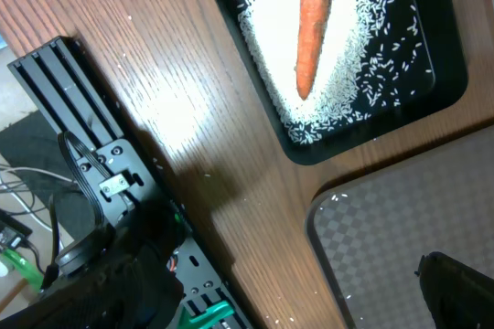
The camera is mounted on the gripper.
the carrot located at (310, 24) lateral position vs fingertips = Right 3 cm
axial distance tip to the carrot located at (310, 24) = 23 cm
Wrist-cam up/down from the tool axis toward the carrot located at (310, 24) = Up
